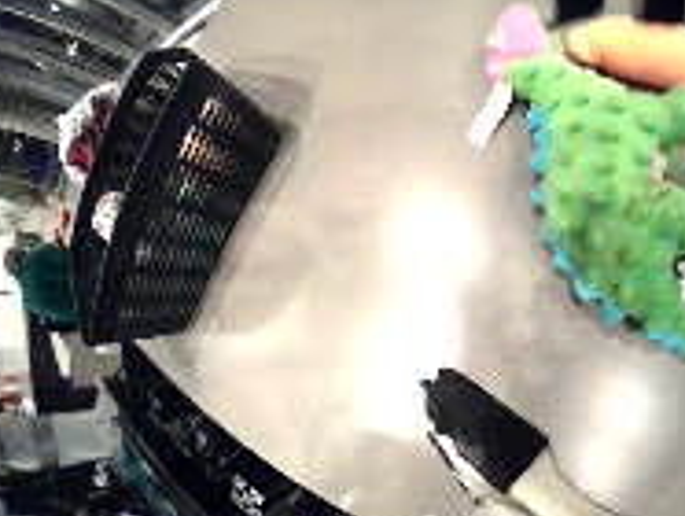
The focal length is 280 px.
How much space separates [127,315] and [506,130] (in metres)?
0.422

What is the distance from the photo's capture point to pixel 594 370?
5.26 inches

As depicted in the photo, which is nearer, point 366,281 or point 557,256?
point 557,256

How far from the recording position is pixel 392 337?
0.696 ft

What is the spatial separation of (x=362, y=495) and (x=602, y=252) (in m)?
0.264

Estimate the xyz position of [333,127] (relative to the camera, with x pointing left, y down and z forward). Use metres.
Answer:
(0.010, -0.138, 0.276)

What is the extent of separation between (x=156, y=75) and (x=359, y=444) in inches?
23.18

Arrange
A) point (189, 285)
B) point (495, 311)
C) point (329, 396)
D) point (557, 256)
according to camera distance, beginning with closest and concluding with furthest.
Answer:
point (557, 256) → point (495, 311) → point (329, 396) → point (189, 285)

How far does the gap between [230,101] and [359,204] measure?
6.51 inches

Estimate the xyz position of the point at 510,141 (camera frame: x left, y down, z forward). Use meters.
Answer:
(-0.131, -0.093, 0.187)

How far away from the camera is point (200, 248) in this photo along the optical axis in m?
0.308

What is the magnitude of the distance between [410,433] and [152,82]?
59.7cm

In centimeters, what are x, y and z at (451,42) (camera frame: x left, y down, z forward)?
(-10.6, -21.7, 22.1)

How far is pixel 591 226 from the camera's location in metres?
0.110

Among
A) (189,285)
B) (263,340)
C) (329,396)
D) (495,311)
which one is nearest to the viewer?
(495,311)

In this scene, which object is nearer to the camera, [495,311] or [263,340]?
[495,311]

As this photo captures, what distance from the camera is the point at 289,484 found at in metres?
0.285

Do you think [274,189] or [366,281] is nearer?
[366,281]

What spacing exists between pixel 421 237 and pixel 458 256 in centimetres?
3.3

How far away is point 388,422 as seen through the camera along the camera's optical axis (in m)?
0.201

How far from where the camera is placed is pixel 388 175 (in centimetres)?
23.6

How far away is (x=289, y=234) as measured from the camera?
0.284 meters

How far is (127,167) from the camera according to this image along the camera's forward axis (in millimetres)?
415
